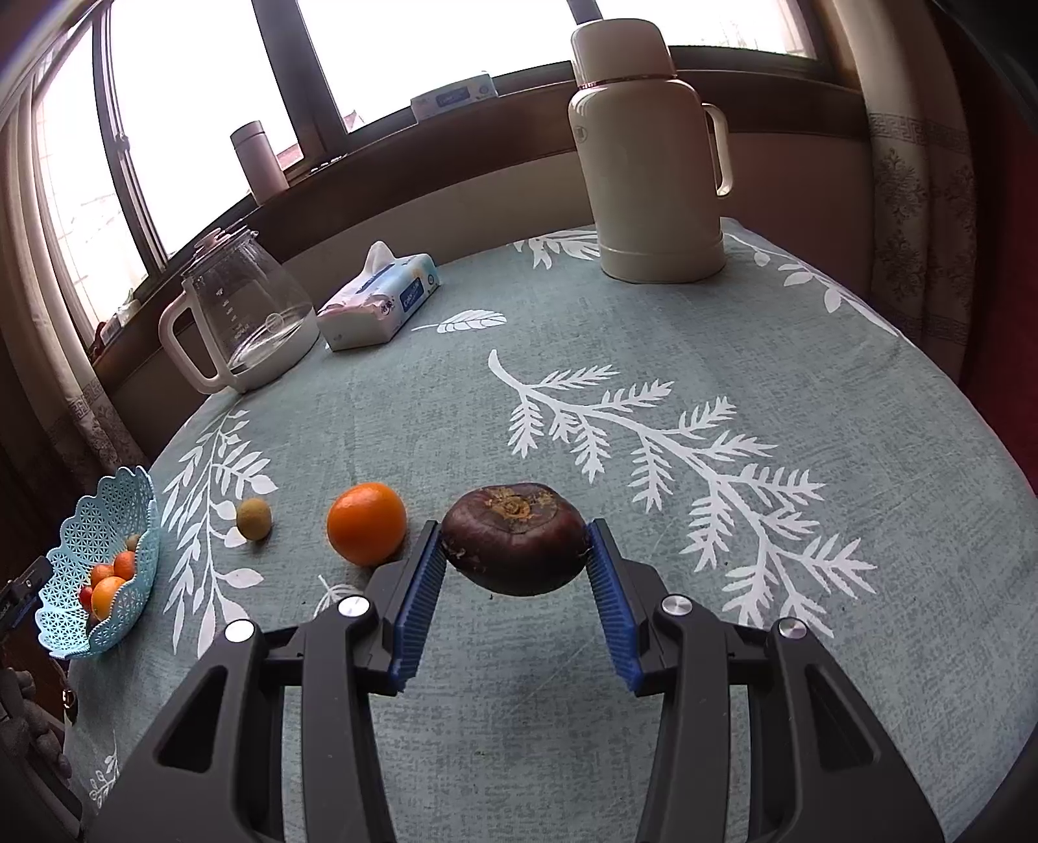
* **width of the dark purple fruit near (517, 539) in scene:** 4cm
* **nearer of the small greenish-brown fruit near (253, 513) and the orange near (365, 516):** The orange
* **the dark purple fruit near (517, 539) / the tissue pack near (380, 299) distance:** 34cm
